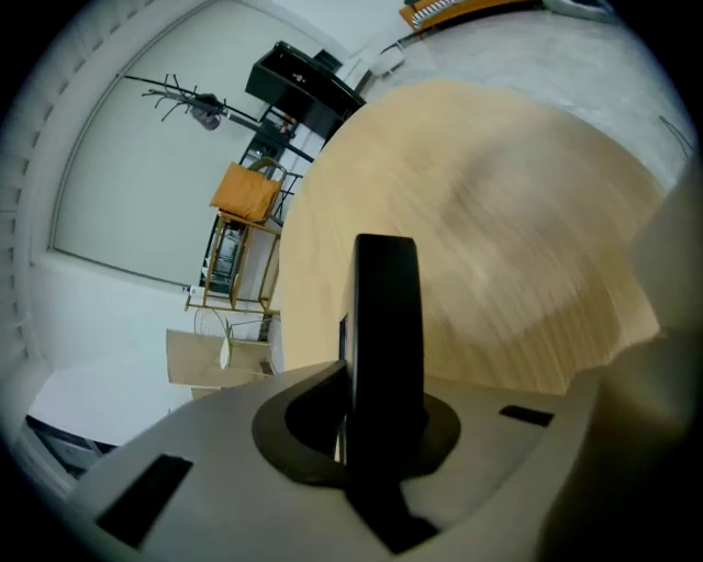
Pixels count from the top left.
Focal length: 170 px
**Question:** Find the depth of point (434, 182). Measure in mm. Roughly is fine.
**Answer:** Approximately 143 mm.

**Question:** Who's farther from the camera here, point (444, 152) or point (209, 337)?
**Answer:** Point (209, 337).

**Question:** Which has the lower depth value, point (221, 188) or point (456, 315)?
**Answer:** Point (456, 315).

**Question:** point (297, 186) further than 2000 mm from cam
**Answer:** Nope.

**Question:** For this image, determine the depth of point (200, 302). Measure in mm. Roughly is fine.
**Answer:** Approximately 985 mm.

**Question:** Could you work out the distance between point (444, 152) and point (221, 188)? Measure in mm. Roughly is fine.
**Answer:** Approximately 1606 mm.

